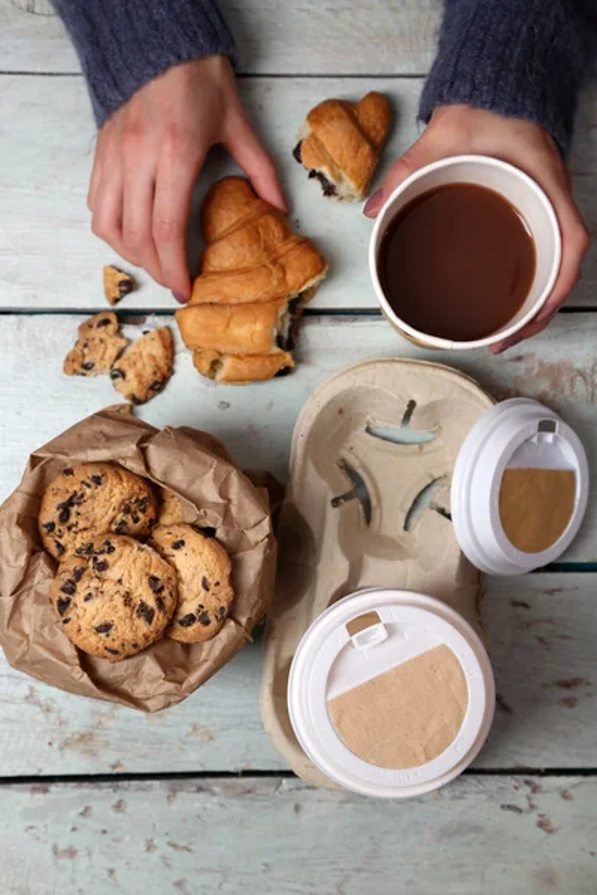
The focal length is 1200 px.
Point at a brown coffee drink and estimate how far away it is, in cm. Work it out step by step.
Position in the image: (457, 263)
Edges: (412, 327), (503, 199)
Size in pixels = sqrt((503 - 412)^2 + (327 - 199)^2) = 157 px
Real size ≈ 7.2 cm
Distance = focal length * real size / size in pixels = 1200 * 7.2 / 157 = 55.0 cm
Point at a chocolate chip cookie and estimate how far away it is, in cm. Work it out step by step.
Position in the image: (115, 597)
Edges: (63, 628), (170, 566)
Size in pixels = sqrt((170 - 63)^2 + (628 - 566)^2) = 124 px
Real size ≈ 5.3 cm
Distance = focal length * real size / size in pixels = 1200 * 5.3 / 124 = 51.3 cm
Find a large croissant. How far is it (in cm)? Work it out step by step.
Position in the image: (248, 287)
Edges: (241, 382), (248, 182)
Size in pixels = sqrt((248 - 241)^2 + (382 - 182)^2) = 200 px
Real size ≈ 10.1 cm
Distance = focal length * real size / size in pixels = 1200 * 10.1 / 200 = 60.6 cm
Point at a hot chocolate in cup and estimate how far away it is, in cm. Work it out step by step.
Position in the image: (515, 199)
Edges: (415, 342), (518, 170)
Size in pixels = sqrt((518 - 415)^2 + (342 - 170)^2) = 200 px
Real size ≈ 8.9 cm
Distance = focal length * real size / size in pixels = 1200 * 8.9 / 200 = 53.4 cm
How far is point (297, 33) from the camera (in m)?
0.642
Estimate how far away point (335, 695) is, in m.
0.561
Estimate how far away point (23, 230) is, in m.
0.635
